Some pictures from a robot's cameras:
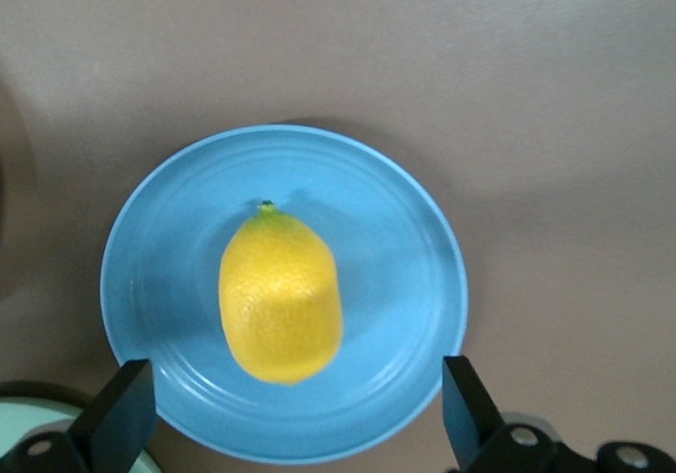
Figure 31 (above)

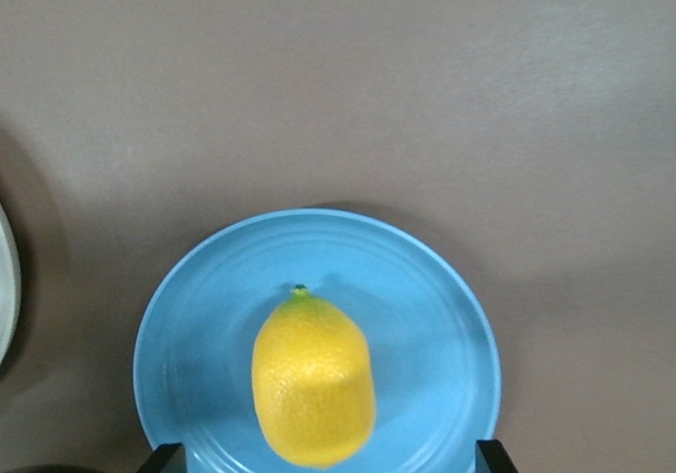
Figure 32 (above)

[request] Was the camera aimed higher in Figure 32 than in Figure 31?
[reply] yes
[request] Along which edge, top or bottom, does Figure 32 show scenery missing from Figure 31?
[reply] top
